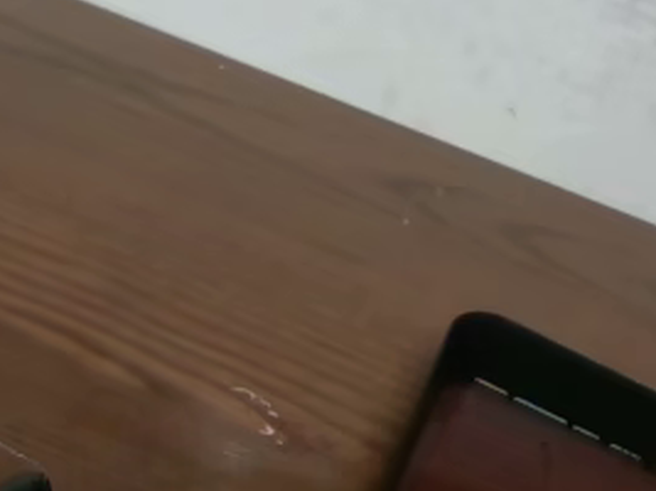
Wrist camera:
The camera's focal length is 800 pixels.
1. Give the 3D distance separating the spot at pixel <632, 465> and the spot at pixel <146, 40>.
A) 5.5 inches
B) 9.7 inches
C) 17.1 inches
C
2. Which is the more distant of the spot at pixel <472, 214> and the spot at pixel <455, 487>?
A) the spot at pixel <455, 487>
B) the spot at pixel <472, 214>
B
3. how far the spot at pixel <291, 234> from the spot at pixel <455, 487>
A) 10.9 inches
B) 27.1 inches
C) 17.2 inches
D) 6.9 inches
D
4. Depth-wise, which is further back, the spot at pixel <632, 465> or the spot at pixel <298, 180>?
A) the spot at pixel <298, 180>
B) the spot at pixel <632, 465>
A
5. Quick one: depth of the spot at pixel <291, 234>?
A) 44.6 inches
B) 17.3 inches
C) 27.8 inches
B
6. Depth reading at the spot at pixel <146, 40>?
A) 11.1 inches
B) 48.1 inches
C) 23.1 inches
C
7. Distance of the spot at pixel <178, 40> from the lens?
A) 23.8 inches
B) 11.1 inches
A
